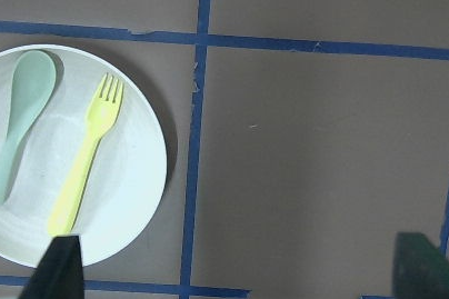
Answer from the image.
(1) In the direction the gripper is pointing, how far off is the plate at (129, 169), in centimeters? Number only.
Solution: 30.2
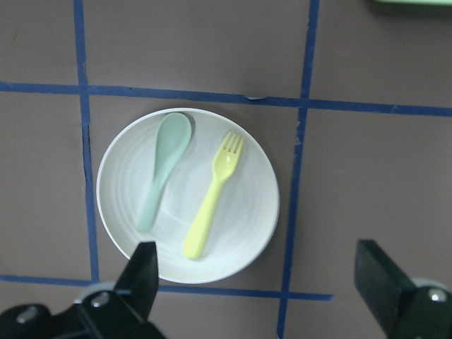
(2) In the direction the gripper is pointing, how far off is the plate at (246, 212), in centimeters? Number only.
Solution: 23.0
